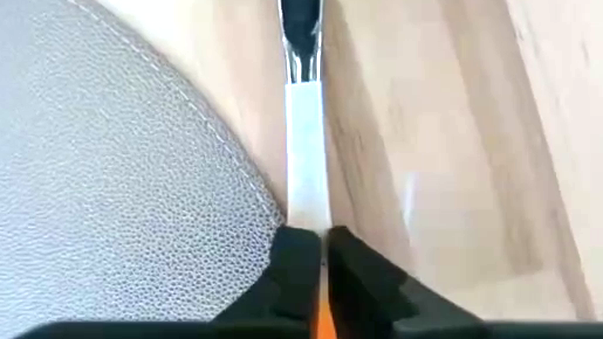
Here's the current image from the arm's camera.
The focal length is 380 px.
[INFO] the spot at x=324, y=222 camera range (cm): 10.2
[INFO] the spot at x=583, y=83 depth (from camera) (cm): 10.2
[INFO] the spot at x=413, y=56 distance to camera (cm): 10.3
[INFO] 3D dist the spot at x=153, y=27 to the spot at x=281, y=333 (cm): 10.0
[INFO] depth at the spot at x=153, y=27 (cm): 10.6
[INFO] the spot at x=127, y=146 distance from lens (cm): 10.8
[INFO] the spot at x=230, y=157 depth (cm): 10.5
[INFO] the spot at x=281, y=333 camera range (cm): 3.3
